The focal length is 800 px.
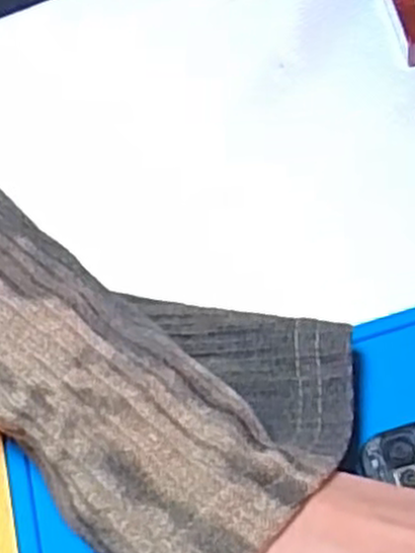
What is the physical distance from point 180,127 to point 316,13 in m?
0.077

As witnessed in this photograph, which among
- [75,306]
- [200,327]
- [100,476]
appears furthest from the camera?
[200,327]

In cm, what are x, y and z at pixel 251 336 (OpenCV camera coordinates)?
(1.4, 1.9, 25.1)

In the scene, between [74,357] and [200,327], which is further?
[200,327]

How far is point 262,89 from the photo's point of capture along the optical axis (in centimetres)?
33.9

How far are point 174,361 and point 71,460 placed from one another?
39 mm

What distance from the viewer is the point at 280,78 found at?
335mm

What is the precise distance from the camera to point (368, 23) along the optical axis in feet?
1.109

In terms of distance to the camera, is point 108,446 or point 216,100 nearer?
point 108,446

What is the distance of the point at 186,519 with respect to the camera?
19.2 cm

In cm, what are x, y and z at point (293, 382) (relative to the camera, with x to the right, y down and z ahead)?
(2.6, 3.2, 24.1)

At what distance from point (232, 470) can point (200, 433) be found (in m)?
0.015

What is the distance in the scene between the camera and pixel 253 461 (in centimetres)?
19.9

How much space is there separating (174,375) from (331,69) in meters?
0.170

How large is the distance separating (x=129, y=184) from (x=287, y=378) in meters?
0.165

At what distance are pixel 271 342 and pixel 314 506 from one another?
6.6 centimetres

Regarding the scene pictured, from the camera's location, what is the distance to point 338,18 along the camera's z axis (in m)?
0.343

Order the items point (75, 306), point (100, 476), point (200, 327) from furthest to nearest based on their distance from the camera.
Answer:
point (200, 327) → point (75, 306) → point (100, 476)

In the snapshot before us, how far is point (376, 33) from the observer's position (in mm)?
335

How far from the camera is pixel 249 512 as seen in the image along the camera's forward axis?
18.9cm

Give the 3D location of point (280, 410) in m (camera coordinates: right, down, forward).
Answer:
(0.022, 0.041, 0.240)

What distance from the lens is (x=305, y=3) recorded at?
1.156 ft
